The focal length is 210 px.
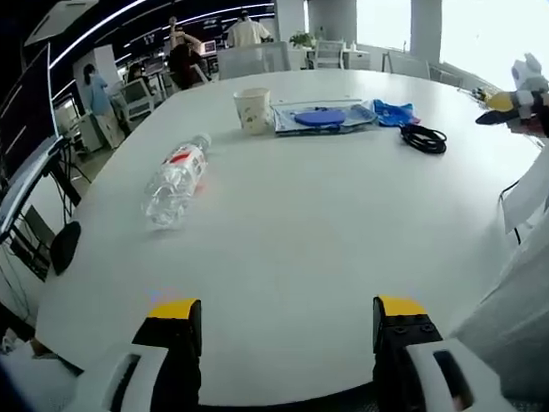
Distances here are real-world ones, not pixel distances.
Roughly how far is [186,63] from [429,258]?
9.034 ft

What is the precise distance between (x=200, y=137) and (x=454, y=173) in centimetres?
44.0

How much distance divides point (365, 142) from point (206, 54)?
3562mm

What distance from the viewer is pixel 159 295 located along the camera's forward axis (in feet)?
0.591

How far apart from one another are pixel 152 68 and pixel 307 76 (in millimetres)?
3127

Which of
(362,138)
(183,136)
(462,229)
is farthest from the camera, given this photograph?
(183,136)

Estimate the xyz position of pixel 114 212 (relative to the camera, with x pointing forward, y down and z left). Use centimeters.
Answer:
(28.5, 1.0, 27.6)

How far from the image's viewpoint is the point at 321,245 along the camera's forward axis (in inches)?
8.06

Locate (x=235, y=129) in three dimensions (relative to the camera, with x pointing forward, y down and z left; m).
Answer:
(0.428, -0.164, 0.086)

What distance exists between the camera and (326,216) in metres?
0.231

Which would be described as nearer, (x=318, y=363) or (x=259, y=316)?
(x=318, y=363)

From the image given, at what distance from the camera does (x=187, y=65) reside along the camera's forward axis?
1935 millimetres

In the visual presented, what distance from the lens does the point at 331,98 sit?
53.2 cm

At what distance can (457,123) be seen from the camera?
0.422m

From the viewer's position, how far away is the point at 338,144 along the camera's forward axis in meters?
0.341

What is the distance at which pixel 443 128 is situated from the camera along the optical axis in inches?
15.25

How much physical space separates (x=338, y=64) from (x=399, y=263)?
3562mm

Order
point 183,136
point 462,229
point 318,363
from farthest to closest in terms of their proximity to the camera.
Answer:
1. point 183,136
2. point 462,229
3. point 318,363

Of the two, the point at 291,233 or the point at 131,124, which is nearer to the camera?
the point at 291,233

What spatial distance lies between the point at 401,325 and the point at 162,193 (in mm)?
263

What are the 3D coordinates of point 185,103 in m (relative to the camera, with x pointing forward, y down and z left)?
(0.702, -0.397, 0.354)

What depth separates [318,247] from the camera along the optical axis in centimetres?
20.4

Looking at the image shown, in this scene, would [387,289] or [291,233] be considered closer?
[387,289]
